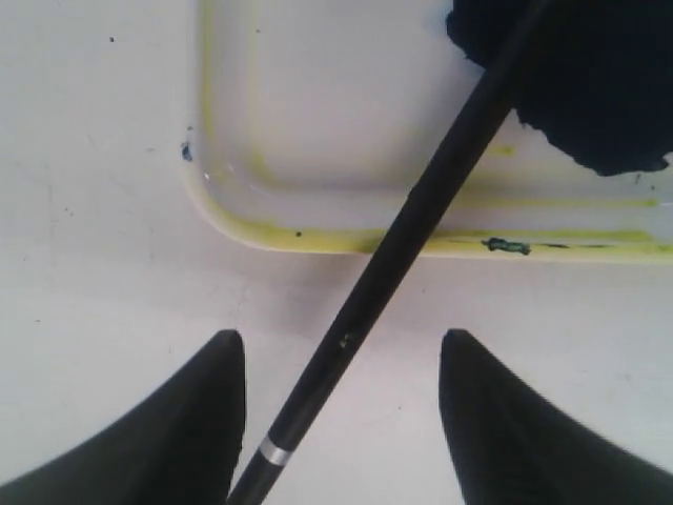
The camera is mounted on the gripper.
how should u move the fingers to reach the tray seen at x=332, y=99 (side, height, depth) Left 0.3 cm / up 5.2 cm / forward 6.8 cm.
